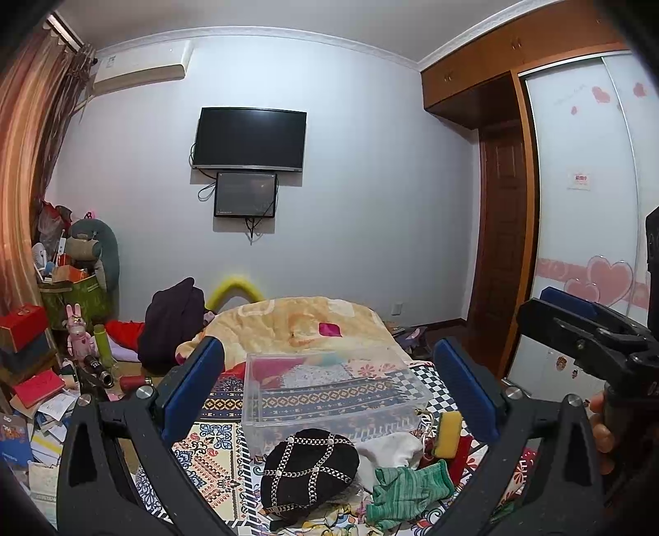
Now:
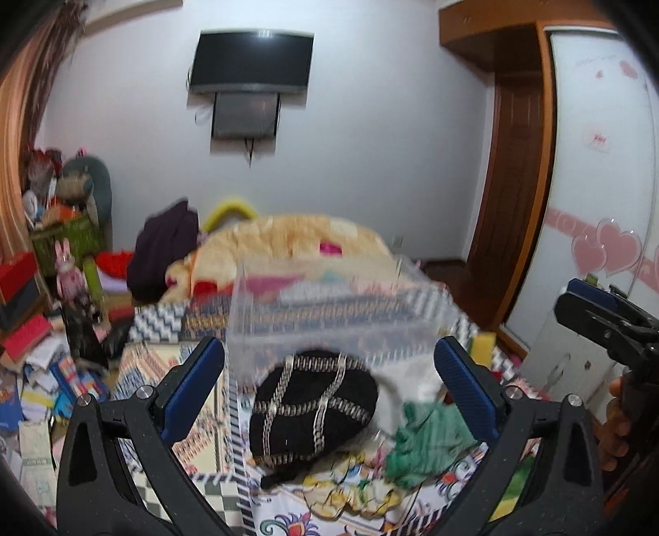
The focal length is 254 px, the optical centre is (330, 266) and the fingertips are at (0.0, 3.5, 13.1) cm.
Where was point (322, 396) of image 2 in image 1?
[316, 464]
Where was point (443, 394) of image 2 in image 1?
[417, 460]
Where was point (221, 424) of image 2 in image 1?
[237, 484]
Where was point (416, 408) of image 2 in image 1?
[385, 472]
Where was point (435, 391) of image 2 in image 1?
[408, 458]
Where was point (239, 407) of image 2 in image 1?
[251, 472]
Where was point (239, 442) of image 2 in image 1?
[252, 498]
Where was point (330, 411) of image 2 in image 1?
[321, 473]
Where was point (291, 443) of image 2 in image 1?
[292, 497]
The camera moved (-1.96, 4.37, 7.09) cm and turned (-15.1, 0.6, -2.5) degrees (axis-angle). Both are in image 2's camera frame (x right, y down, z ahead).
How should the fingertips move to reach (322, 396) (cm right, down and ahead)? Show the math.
Same point in image 1: (316, 464)
Lens distortion: too large to triangulate
Depth ≈ 18.4 cm
Right of the camera ≈ -0.6 cm
Down from the camera ≈ 10.3 cm
Offset = (right, down, depth) − fingertips = (-0.6, 10.3, 18.4) − (0.0, 3.5, 13.1) = (-0.6, 6.8, 5.3) cm
Between the fingers? no
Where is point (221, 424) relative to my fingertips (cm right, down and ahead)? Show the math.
Same point in image 1: (237, 484)
Lens distortion: too large to triangulate
Depth ≈ 19.6 cm
Right of the camera ≈ -10.6 cm
Down from the camera ≈ 15.4 cm
Offset = (right, down, depth) − fingertips = (-10.6, 15.4, 19.6) − (0.0, 3.5, 13.1) = (-10.6, 11.9, 6.5) cm
Between the fingers? no
